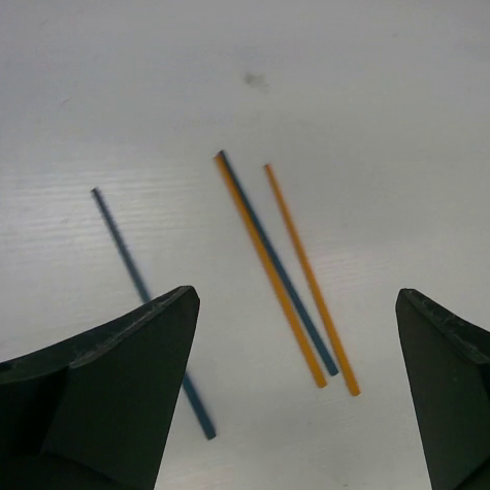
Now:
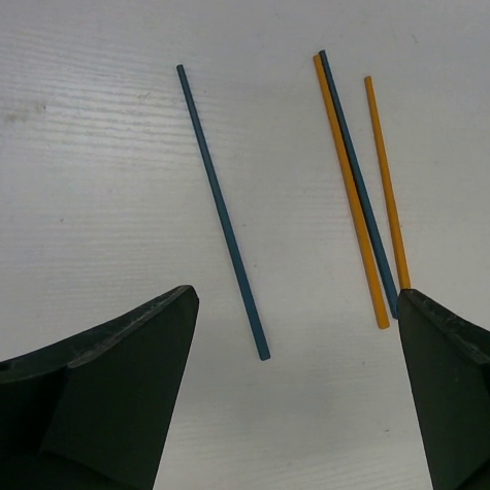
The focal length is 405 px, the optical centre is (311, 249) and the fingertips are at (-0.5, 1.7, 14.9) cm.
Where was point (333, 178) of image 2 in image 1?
[250, 258]
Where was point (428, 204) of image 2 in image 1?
[344, 263]
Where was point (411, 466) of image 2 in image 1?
out of view
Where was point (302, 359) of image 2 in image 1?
[249, 430]
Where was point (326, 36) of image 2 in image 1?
[223, 139]
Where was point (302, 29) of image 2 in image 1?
[201, 136]
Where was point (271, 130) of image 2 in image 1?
[186, 227]
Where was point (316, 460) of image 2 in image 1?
out of view
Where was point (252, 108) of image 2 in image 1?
[165, 212]
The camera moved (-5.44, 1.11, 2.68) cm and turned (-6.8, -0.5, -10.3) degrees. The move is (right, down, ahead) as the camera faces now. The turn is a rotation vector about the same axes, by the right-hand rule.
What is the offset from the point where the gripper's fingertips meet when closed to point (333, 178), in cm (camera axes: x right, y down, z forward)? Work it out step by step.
Match in image 1: (250, 258)
Lens distortion: small
Corrected for the turn = (250, 258) rotated by (6.8, 0.5, 10.3) degrees = (257, 199)
Disparity in x = 257 - 333 = -76 px
Pixels from centre = 257 - 311 = -54 px
Depth = (focal length * move right - pixels from centre * move ahead) / disparity = (405 * (-5.44) - (-54) * 2.68) / (-76) = (-2203.2 - (-144.72)) / (-76) = -2058.48 / (-76) = 27.1 cm
Right of the camera = (x - centre x) * depth / focal length = (333 - 311) * 27.1 / 405 = 1.5 cm
Down from the camera = (y - centre y) * depth / focal length = (178 - 249) * 27.1 / 405 = -4.8 cm
Offset = (right, down, depth) - fingertips = (1.5, -4.8, 27.1) - (-0.5, 1.7, 14.9) = (2.0, -6.5, 12.2) cm
If I closed now, would that point be between the fingertips? no
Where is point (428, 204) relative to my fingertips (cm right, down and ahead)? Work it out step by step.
Match in image 1: (344, 263)
Lens distortion: small
Corrected for the turn = (344, 263) rotated by (6.8, 0.5, 10.3) degrees = (349, 221)
Disparity in x = 349 - 428 = -79 px
Pixels from centre = 349 - 311 = 38 px
Depth = (focal length * move right - pixels from centre * move ahead) / disparity = (405 * (-5.44) - 38 * 2.68) / (-79) = (-2203.2 - 101.84) / (-79) = -2305.04 / (-79) = 29.2 cm
Right of the camera = (x - centre x) * depth / focal length = (428 - 311) * 29.2 / 405 = 8.4 cm
Down from the camera = (y - centre y) * depth / focal length = (204 - 249) * 29.2 / 405 = -3.2 cm
Offset = (right, down, depth) - fingertips = (8.4, -3.2, 29.2) - (-0.5, 1.7, 14.9) = (8.9, -4.9, 14.3) cm
If I closed now, would that point be between the fingertips? no
